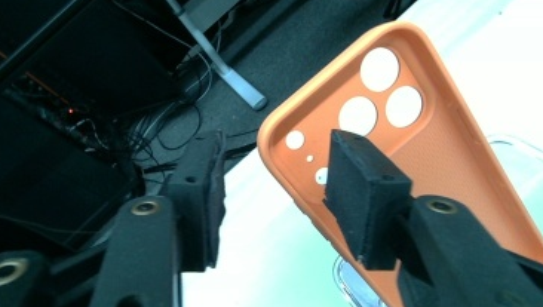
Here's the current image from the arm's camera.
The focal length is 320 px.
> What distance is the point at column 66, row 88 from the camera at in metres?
1.491 meters.
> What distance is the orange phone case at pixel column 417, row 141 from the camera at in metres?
0.146 meters.
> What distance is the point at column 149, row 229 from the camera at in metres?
0.065 meters.
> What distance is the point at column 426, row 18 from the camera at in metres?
0.330 meters.
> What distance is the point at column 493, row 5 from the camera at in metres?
0.300 meters.
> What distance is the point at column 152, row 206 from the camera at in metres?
0.073 meters.
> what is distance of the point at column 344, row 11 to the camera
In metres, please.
1.458 meters.
